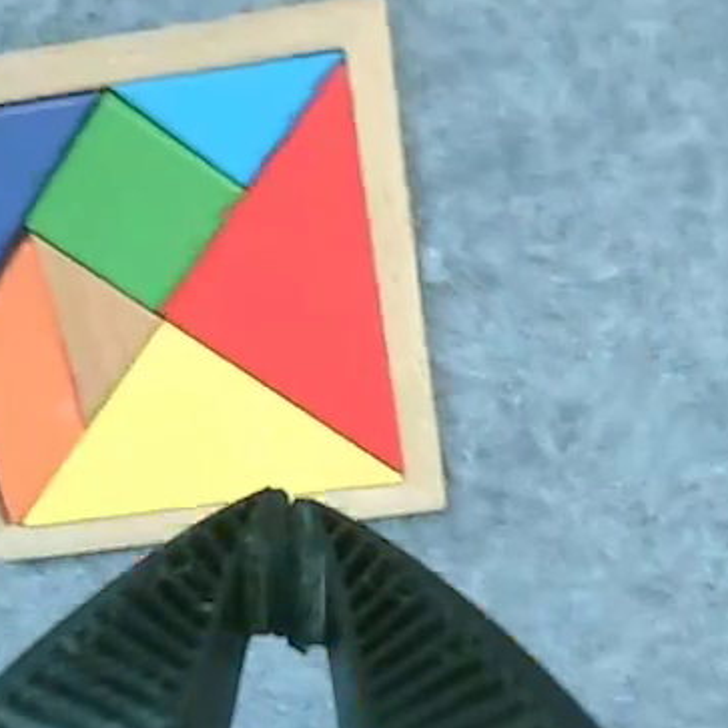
> Using depth, how far is the square wooden tray at (406,227) from the yellow triangle at (187,438)? (in mm) Answer in JSON.
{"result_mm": 72}
> From this vantage point, how far off is the yellow triangle at (187,438)? (in mm) Answer in JSON.
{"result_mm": 214}
> If you measured straight from the tan triangle at (99,327) to the green square at (135,199) with a ruler, what would you get? (in mm) Answer in JSON.
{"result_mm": 31}
